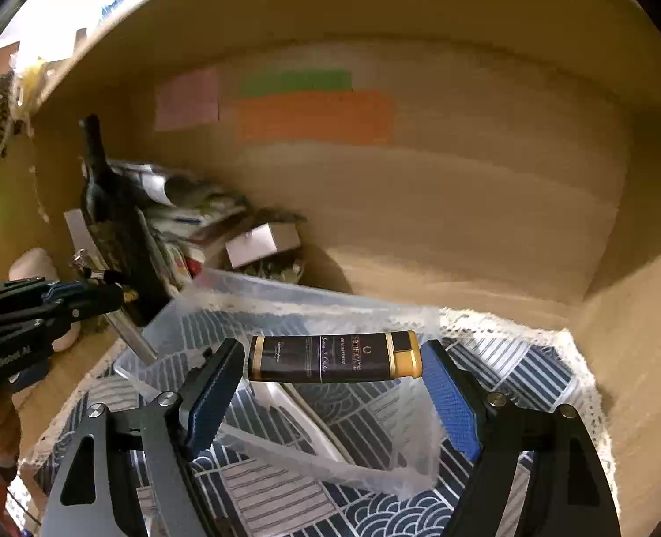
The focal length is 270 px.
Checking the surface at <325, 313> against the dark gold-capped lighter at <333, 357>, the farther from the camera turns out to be the surface at <325, 313>.
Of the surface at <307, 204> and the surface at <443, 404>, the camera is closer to the surface at <443, 404>.
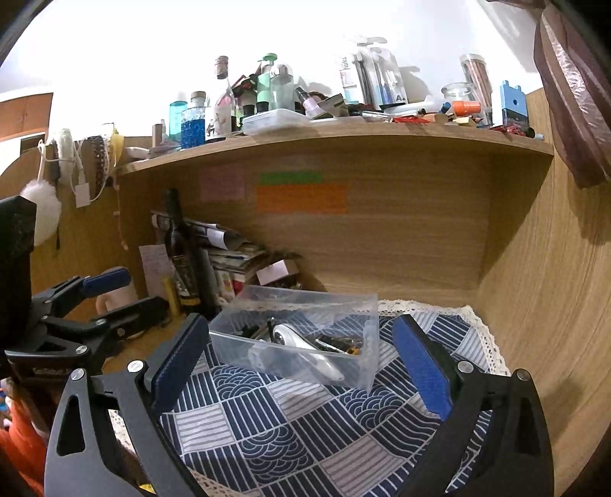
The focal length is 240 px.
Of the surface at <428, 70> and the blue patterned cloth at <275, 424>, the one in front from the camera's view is the blue patterned cloth at <275, 424>.
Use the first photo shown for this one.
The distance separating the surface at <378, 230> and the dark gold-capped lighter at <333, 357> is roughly 242 millimetres.
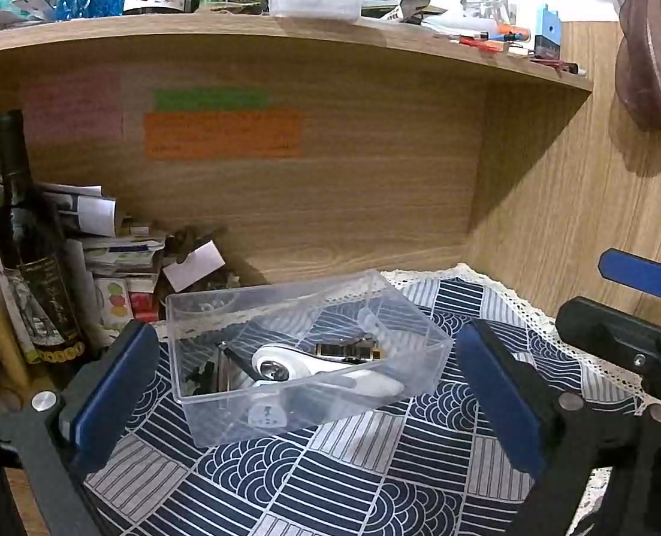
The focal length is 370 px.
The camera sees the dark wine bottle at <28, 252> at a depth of 237 millimetres.
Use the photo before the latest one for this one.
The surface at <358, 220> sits 471 millimetres from the camera.
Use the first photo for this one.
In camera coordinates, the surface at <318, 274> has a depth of 392 millimetres.
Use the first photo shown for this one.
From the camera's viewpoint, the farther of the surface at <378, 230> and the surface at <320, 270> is the surface at <320, 270>.
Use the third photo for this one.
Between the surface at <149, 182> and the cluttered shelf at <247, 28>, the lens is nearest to the cluttered shelf at <247, 28>.
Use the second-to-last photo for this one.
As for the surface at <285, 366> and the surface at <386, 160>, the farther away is the surface at <386, 160>.
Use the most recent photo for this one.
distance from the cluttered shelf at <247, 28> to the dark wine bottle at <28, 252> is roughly 255 millimetres
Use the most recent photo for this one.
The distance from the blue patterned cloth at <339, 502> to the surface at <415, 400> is 146 millimetres.
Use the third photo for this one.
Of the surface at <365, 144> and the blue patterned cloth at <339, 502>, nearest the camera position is the blue patterned cloth at <339, 502>.
